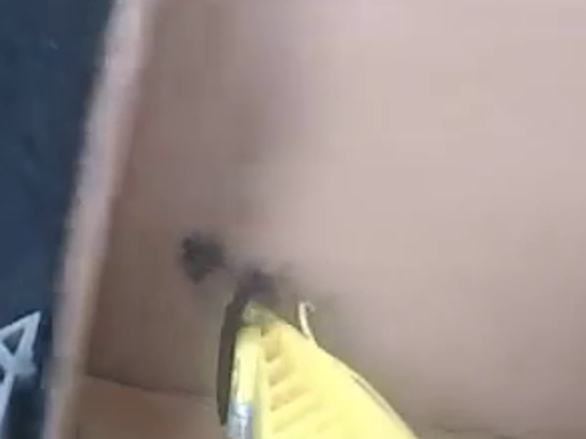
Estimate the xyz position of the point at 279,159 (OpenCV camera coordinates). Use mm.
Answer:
(-2, -10, 151)

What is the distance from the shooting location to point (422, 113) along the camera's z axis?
0.501 feet

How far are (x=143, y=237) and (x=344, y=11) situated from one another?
49 millimetres

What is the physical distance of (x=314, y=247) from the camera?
15.6 centimetres

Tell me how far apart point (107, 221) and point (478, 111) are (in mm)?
63

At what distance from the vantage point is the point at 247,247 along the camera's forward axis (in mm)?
154

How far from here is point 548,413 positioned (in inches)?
6.55

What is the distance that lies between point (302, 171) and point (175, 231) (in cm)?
2.3

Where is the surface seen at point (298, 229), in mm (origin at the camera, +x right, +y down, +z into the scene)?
(1, 2, 155)

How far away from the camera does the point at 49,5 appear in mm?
135

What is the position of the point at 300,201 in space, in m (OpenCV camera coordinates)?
(0.001, -0.003, 0.153)

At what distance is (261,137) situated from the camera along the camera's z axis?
149 mm

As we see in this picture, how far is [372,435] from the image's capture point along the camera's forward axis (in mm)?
108

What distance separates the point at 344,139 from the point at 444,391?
4.8cm

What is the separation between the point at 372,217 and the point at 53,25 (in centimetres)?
6.1

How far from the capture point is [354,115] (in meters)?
0.151

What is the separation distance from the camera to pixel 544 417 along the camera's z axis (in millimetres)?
166

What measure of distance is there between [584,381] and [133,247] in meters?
0.081
